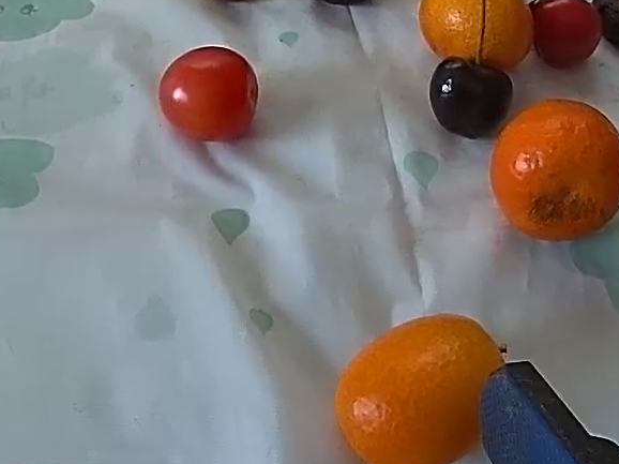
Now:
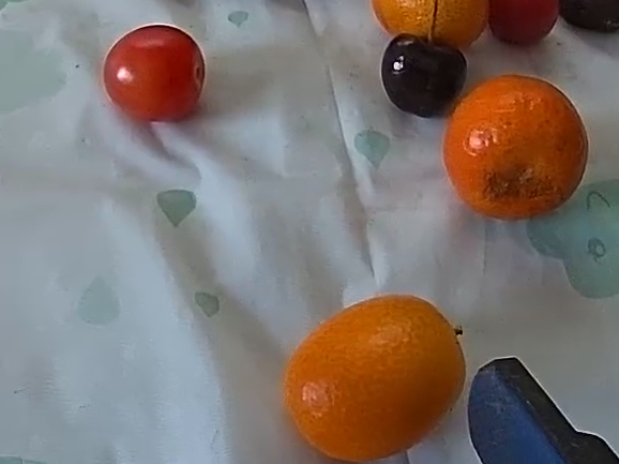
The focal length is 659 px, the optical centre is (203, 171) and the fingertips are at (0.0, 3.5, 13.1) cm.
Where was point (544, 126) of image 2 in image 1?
[588, 150]
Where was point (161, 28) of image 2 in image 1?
[215, 49]
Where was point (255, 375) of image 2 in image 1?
[308, 392]
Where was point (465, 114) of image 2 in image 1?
[511, 137]
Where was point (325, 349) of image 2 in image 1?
[375, 367]
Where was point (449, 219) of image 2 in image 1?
[495, 239]
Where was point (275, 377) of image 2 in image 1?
[327, 394]
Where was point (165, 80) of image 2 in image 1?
[219, 101]
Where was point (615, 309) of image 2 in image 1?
out of view
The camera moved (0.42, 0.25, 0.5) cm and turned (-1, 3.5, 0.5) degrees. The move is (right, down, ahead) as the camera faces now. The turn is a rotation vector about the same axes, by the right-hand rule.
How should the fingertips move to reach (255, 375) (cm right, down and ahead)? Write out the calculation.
Same point in image 1: (308, 392)
Lens distortion: too large to triangulate
Depth ≈ 15.7 cm
Right of the camera ≈ 1.3 cm
Down from the camera ≈ 5.0 cm
From the fingertips = (right, down, depth) - fingertips = (1.3, 5.0, 15.7) - (0.0, 3.5, 13.1) = (1.3, 1.5, 2.6) cm
If I closed now, would that point be between the fingertips? no
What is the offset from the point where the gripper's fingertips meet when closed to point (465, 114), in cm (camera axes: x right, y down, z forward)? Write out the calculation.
Same point in image 1: (511, 137)
Lens distortion: too large to triangulate
Depth ≈ 16.9 cm
Right of the camera ≈ 7.1 cm
Down from the camera ≈ -1.6 cm
From the fingertips = (right, down, depth) - fingertips = (7.1, -1.6, 16.9) - (0.0, 3.5, 13.1) = (7.1, -5.1, 3.8) cm
If I closed now, would that point be between the fingertips? no
